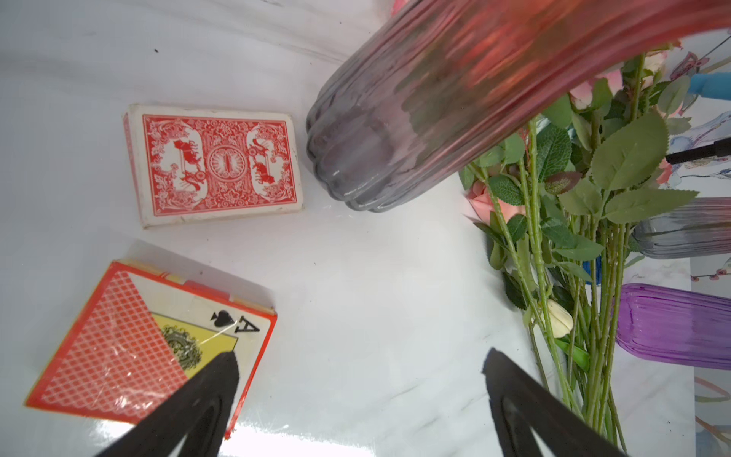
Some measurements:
Operator: Is the leaf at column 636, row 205 at a distance of at most 50 cm from the gripper's fingertips, in a straight line?
Robot: Yes
Operator: With respect to the vase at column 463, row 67, where is the leaf in depth from the camera: farther or closer?
Robot: Farther
Operator: Should the gripper move down or up in the image if it needs to close in on the vase?
Robot: Up
Operator: Looking at the picture, would you say the leaf is left or right of the vase?
Robot: Right
